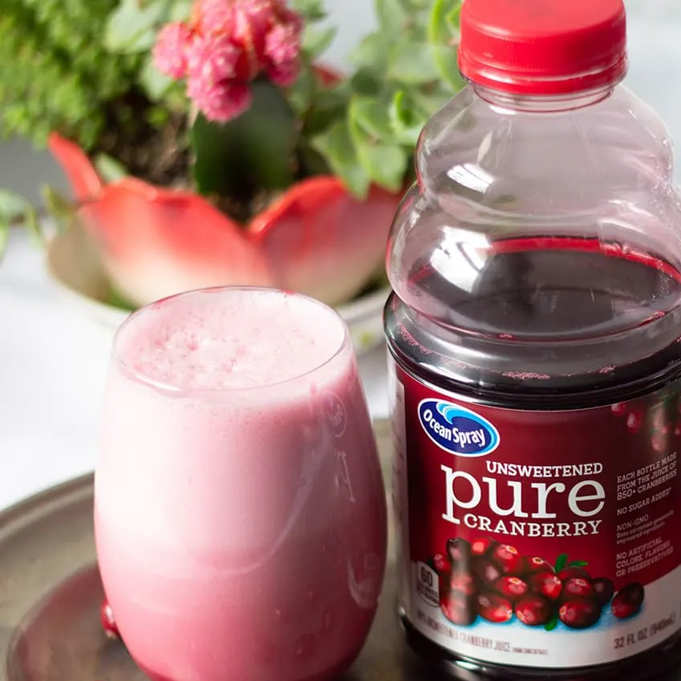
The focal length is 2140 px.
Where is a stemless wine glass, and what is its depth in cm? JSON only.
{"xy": [239, 500], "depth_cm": 59.4}
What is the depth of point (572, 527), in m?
0.604
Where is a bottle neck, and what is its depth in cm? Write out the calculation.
Pixel: (541, 99)
Endpoints: (479, 96), (612, 93)
Span in pixels = sqrt((612 - 479)^2 + (96 - 93)^2) = 133 px
Physical span ≈ 3.7 cm
Depth = focal length * physical span / span in pixels = 2140 * 3.7 / 133 = 59.5 cm
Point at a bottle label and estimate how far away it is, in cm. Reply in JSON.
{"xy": [549, 523], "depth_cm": 60.4}
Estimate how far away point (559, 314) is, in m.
0.615
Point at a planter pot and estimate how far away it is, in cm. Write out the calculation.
Pixel: (97, 289)
Endpoints: (49, 270), (381, 323)
Span in pixels = sqrt((381 - 49)^2 + (323 - 270)^2) = 336 px
Physical span ≈ 13.3 cm
Depth = focal length * physical span / span in pixels = 2140 * 13.3 / 336 = 84.7 cm
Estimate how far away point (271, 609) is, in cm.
61.0
